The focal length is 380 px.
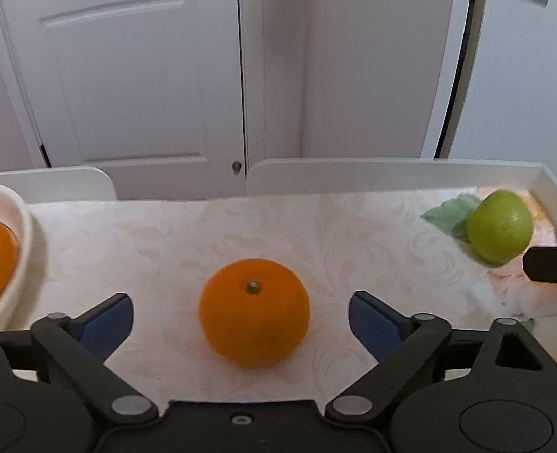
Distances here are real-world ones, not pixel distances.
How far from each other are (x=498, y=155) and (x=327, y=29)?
51.7 cm

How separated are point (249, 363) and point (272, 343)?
1.8cm

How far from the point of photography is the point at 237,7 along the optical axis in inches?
36.05

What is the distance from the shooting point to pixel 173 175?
1.319m

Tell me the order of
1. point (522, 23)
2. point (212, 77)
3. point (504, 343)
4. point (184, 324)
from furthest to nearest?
point (212, 77) → point (522, 23) → point (184, 324) → point (504, 343)

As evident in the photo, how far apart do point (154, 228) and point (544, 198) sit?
0.335 meters

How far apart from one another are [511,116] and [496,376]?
14.26 inches

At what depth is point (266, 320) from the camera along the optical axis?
17.3 centimetres

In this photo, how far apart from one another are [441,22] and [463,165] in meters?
0.130

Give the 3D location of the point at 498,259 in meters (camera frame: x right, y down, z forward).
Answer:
(0.158, 0.025, 0.235)

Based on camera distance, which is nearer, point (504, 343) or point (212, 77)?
point (504, 343)

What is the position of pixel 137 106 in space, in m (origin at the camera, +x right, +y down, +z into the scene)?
(-0.453, -0.388, 1.111)

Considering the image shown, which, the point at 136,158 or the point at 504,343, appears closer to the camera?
the point at 504,343

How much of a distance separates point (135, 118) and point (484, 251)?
115.5cm

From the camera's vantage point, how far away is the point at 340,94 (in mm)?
686

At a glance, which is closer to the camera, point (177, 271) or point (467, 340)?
point (467, 340)

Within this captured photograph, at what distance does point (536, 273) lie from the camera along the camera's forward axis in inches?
6.46

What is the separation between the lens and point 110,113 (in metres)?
1.114

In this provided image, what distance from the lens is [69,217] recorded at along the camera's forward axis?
0.264 m

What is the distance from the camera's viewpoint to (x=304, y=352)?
0.200 metres

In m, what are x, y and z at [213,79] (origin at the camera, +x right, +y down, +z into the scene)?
(-0.193, -0.449, 1.069)

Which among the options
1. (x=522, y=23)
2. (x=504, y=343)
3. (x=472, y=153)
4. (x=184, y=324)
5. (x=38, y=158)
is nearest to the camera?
(x=504, y=343)

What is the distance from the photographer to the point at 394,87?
41.4cm
